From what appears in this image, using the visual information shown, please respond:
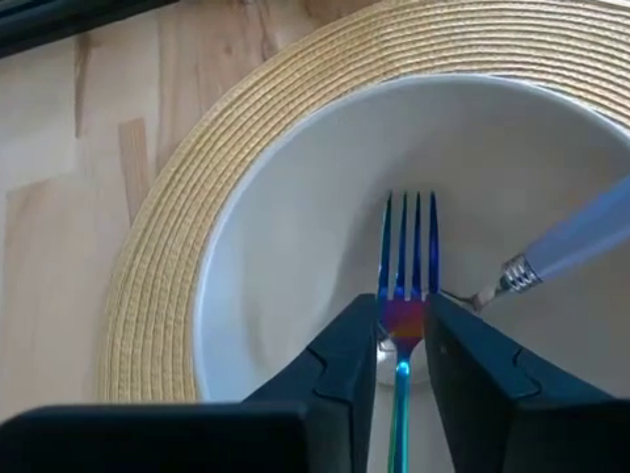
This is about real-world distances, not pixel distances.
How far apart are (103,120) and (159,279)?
4.13 inches

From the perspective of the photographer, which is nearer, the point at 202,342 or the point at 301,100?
the point at 202,342

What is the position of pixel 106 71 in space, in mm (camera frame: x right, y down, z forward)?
(-119, -95, 261)

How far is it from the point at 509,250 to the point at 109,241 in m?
0.186

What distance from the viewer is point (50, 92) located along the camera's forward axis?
0.267 m

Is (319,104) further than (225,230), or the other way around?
(319,104)

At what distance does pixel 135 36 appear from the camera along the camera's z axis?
0.870 feet

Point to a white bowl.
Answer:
(277, 263)

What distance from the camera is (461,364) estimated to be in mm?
74

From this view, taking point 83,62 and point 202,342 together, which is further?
point 83,62

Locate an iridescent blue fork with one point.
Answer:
(403, 317)

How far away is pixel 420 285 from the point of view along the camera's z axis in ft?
0.494

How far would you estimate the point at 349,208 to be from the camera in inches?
6.59

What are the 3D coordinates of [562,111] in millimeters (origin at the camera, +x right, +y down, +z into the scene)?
(74, -38, 121)

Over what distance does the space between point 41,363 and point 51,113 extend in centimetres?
14.0

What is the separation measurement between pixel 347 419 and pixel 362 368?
1.5cm

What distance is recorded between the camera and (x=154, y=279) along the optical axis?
20.5 centimetres

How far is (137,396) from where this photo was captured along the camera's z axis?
189mm

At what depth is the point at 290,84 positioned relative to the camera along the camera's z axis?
8.72 inches
